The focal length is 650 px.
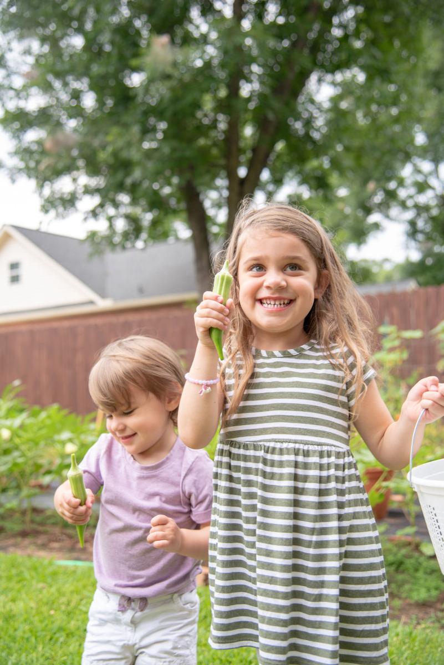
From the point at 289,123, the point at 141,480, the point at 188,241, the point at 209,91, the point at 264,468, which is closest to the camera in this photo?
the point at 264,468

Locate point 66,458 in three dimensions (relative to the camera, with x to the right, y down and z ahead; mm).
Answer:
(-987, 799, 4109)

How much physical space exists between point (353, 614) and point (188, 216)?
10927 millimetres

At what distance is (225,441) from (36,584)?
80.1 inches

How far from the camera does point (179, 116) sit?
983cm

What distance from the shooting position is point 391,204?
19.2 metres

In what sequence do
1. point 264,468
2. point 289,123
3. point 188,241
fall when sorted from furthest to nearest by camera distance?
point 188,241
point 289,123
point 264,468

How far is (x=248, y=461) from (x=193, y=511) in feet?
1.09

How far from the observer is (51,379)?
1141cm

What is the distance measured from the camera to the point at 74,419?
15.5 ft

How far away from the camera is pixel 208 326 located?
1.46m

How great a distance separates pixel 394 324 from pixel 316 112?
479cm

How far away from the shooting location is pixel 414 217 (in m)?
20.0

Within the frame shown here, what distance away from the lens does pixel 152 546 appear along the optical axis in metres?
1.83

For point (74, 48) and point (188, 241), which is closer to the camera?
point (74, 48)

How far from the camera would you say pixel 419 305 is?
912 cm

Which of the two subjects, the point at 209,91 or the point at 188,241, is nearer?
the point at 209,91

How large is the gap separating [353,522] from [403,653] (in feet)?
3.74

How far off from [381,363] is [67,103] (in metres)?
8.32

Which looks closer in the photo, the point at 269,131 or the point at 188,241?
the point at 269,131

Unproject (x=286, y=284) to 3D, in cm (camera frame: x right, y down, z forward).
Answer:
(16, -12, 160)

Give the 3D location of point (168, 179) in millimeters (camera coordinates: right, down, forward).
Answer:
(-879, -2505, 10602)

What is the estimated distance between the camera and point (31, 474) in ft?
14.7
